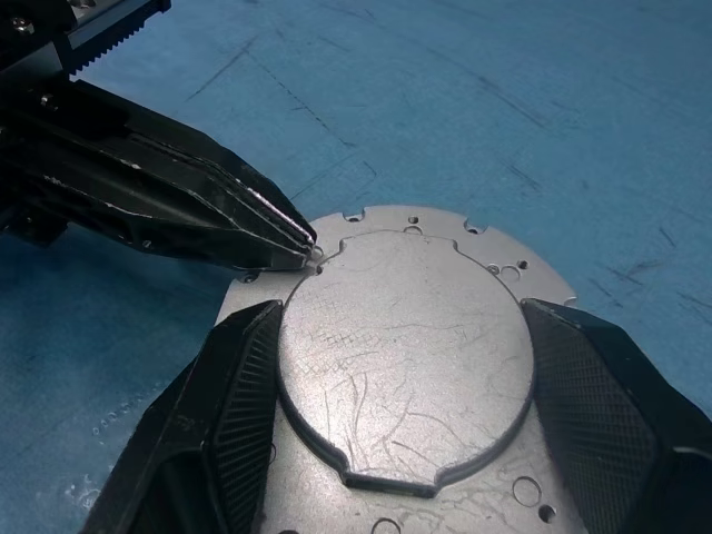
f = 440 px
Input: what is distance of the surface at (218,65) to the camera
In millimeters, please. A rough figure will do. Leave out the unit.
Output: 220
Input: the camera and the surface at (689,129) less than 100 mm apart?
Output: Nope.
Input: Next, the distance between the surface at (63,302) and the surface at (689,129). In millimeters, please. A rough figure will do. Leave out the unit.
Output: 273
Input: Figure out whether the surface at (223,69) or the surface at (630,216) is nearer the camera.
Output: surface at (630,216)
Input: Of the two, the surface at (63,302) and the surface at (551,185), which one is farther back?
Output: surface at (551,185)
